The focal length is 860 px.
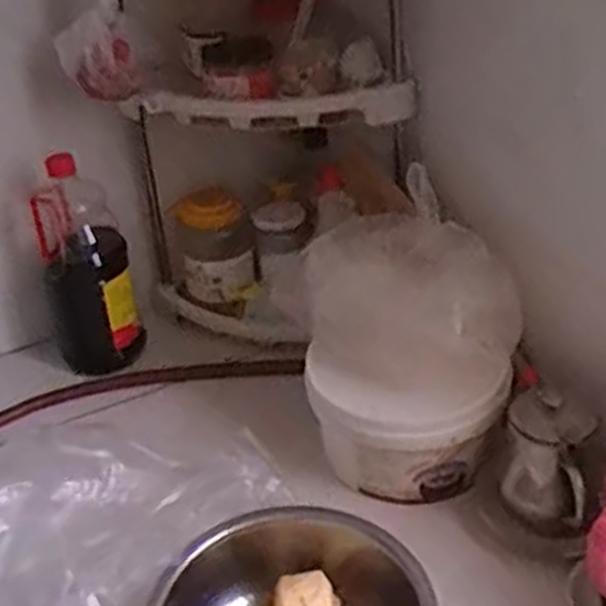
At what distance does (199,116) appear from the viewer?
0.977 meters

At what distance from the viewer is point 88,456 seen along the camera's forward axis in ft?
2.960

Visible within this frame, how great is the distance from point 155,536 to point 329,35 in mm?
556

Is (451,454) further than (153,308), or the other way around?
(153,308)

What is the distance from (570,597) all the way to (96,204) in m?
0.663

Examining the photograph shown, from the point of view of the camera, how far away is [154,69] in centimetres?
100.7

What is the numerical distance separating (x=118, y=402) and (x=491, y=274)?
19.33 inches

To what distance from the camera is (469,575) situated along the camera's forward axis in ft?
2.615

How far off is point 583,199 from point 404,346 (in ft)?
1.515

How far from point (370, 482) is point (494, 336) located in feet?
0.720

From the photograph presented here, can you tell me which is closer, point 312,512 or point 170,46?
point 312,512

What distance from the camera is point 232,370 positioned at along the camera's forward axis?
1086mm

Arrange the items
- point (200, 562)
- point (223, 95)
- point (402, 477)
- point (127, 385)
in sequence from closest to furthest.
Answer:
1. point (200, 562)
2. point (402, 477)
3. point (223, 95)
4. point (127, 385)

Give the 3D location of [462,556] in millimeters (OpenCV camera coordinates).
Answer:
(146, 232, 811)

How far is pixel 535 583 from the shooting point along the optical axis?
0.778 metres

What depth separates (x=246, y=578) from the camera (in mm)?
783

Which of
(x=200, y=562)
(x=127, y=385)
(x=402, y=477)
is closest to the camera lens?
(x=200, y=562)

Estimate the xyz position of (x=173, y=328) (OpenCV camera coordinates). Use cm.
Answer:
(-17.4, 3.4, 115.4)

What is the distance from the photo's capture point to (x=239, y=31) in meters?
1.076

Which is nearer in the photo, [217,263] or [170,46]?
[170,46]

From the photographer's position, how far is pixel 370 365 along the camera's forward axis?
83.3 centimetres

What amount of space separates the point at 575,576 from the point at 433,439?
16.5 cm

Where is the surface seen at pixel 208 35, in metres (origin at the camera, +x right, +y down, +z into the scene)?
(-0.114, -0.322, 1.022)
